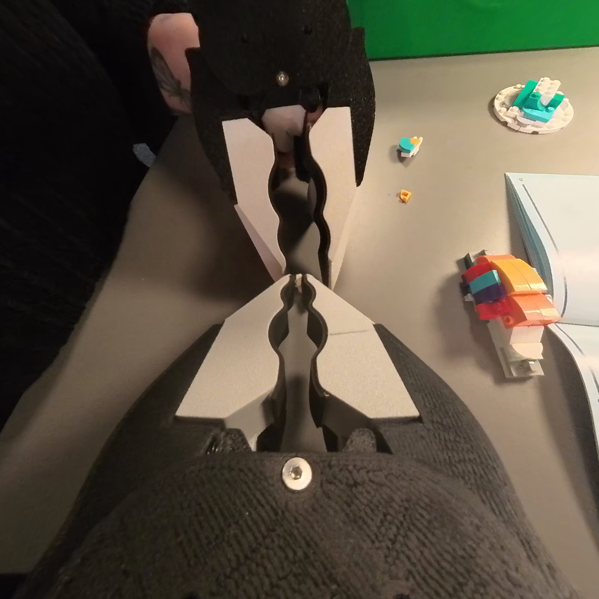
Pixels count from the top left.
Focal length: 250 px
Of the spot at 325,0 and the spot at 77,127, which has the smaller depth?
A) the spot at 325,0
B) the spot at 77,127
A) the spot at 325,0
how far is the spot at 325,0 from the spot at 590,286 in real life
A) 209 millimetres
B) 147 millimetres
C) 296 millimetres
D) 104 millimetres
A) 209 millimetres
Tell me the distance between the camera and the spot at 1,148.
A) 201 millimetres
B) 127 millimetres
B) 127 millimetres
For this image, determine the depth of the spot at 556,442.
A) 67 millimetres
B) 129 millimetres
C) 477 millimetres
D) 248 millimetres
B) 129 millimetres
